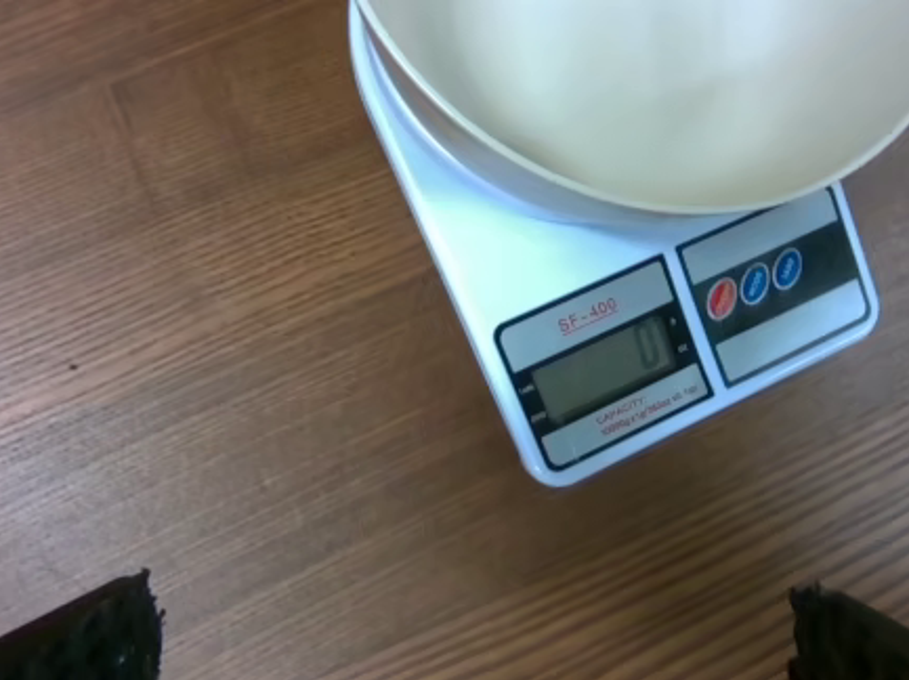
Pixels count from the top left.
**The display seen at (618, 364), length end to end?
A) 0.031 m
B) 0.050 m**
B)

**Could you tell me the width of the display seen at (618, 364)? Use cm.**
2.1 cm

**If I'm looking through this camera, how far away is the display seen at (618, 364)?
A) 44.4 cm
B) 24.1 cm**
B)

